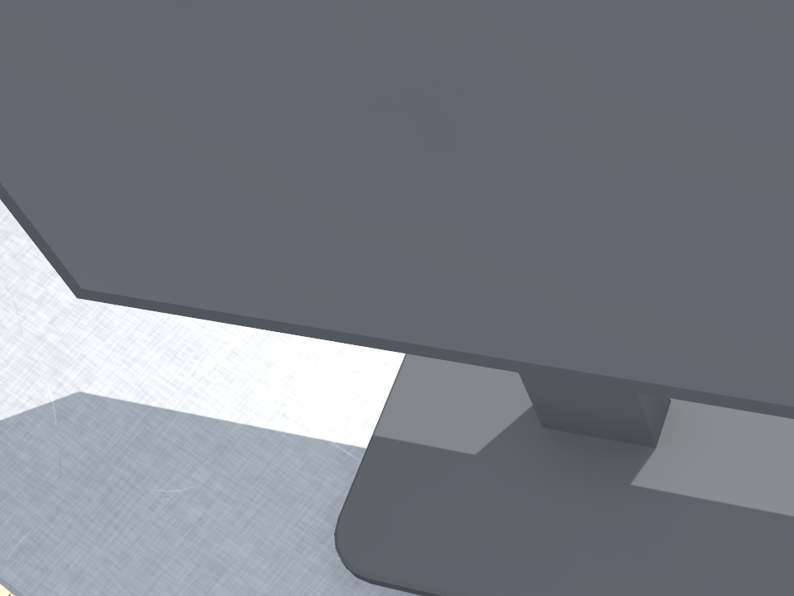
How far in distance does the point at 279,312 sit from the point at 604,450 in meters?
0.161

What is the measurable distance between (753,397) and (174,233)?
0.254m

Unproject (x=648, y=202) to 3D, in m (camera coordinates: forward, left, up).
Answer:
(0.592, -0.087, 0.033)

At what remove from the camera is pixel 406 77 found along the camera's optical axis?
0.581m

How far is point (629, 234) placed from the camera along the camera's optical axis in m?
0.613

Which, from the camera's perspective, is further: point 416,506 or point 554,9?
point 416,506

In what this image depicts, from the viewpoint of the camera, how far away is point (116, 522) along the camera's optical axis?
0.848m

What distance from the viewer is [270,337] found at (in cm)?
88.6

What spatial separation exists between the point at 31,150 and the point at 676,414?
1.016ft

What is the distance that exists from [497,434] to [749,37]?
33.4cm

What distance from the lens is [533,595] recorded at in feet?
2.454

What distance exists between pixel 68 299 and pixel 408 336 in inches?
10.77

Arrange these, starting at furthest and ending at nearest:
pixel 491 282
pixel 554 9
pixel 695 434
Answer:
pixel 695 434, pixel 491 282, pixel 554 9

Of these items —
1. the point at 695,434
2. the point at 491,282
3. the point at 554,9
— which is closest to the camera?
the point at 554,9

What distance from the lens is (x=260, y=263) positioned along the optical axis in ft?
2.410

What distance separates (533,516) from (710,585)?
87 mm

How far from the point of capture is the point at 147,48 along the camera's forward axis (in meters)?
0.623

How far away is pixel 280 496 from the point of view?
82.8 centimetres

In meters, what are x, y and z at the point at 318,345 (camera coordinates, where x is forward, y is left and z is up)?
(0.874, 0.040, -0.024)

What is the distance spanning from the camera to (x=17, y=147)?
72.4 centimetres

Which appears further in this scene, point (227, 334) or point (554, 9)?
point (227, 334)

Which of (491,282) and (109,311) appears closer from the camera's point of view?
(491,282)

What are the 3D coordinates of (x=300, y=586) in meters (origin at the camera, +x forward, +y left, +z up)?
(0.796, 0.045, -0.134)
